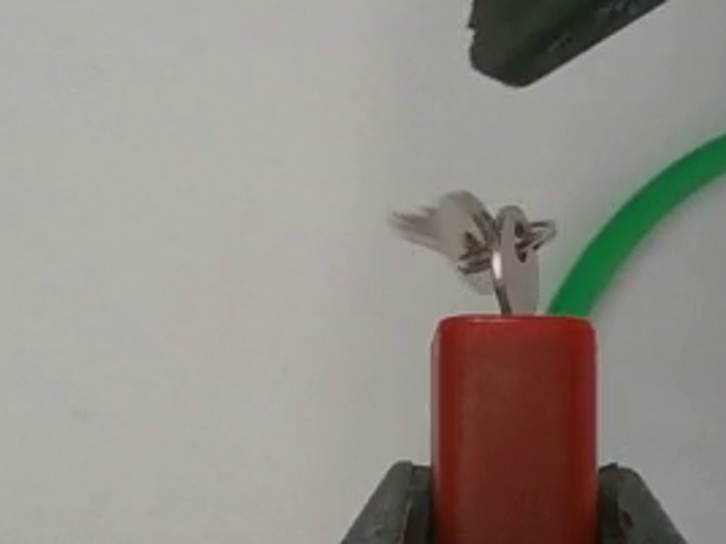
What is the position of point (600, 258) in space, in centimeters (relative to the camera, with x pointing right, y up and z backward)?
(7.1, 0.4, -34.5)

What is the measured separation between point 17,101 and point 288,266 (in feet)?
0.253

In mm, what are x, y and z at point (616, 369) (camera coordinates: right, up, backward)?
(78, -30, -351)

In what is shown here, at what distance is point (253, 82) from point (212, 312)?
2.49 inches

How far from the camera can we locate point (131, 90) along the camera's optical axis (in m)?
0.312

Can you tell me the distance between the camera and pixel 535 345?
4.84 inches

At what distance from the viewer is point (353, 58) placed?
0.336 metres

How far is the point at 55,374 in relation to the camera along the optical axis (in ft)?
0.969

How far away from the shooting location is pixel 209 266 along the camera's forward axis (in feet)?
1.025

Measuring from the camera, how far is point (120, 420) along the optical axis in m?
0.299

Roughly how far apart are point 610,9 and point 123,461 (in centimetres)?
21.1

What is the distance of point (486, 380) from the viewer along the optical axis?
123mm

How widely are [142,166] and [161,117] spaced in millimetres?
14

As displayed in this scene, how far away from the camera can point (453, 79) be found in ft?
1.135

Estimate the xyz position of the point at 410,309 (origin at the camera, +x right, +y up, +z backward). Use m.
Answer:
(0.014, -0.011, -0.330)

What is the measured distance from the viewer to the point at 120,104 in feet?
1.021

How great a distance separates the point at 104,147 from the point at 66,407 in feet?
0.216

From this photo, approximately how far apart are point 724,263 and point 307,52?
0.149 meters
